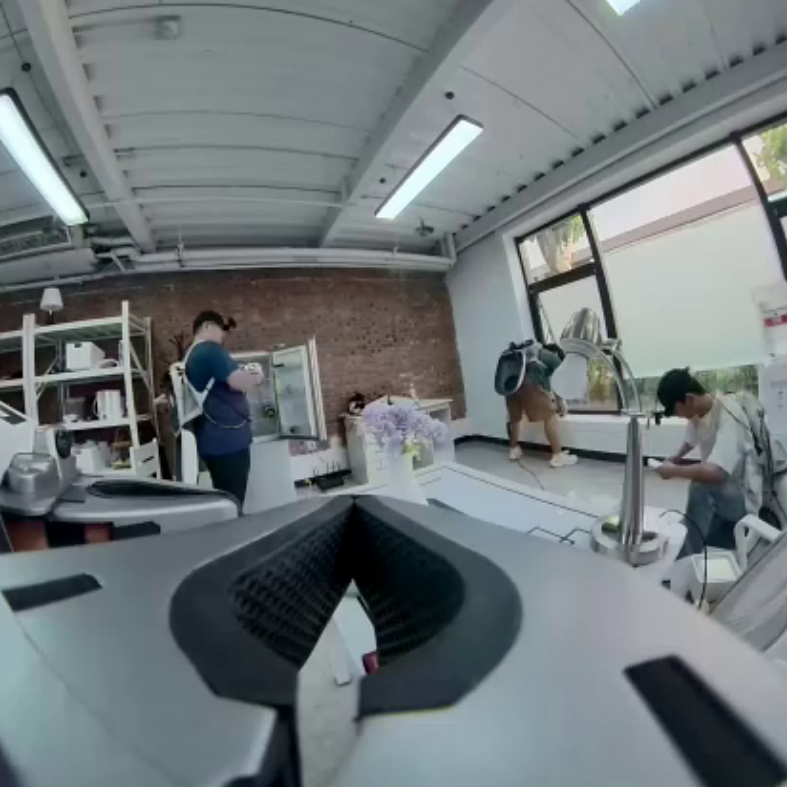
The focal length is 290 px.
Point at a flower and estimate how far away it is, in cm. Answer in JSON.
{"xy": [400, 428], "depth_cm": 52.5}
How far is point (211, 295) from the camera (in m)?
2.959
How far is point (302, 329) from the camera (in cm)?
329.2
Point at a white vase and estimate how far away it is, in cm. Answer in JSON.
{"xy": [400, 476], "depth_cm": 55.5}
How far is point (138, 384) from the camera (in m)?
2.524
